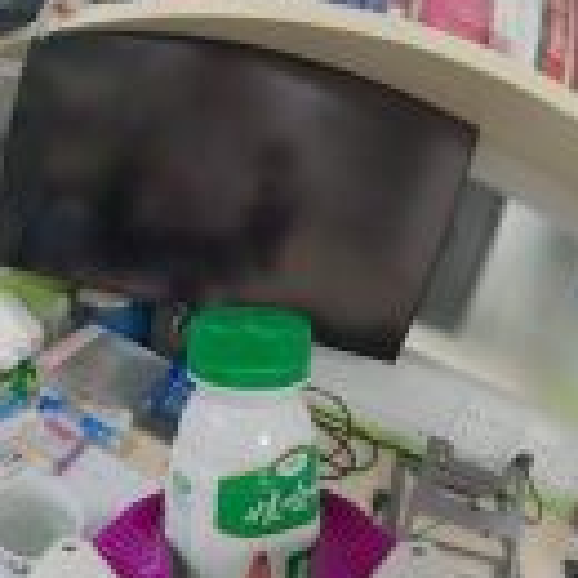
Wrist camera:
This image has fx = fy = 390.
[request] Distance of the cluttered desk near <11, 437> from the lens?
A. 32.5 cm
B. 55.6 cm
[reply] A
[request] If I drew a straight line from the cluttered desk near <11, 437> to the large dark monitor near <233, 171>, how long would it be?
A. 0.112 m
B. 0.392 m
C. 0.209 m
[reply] B
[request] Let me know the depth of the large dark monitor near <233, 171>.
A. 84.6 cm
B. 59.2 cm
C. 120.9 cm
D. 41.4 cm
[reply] D
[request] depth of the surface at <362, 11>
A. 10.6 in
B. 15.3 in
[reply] A
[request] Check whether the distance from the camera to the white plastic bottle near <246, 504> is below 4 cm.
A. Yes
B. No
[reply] B
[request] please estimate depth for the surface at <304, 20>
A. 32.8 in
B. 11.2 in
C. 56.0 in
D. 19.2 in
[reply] B
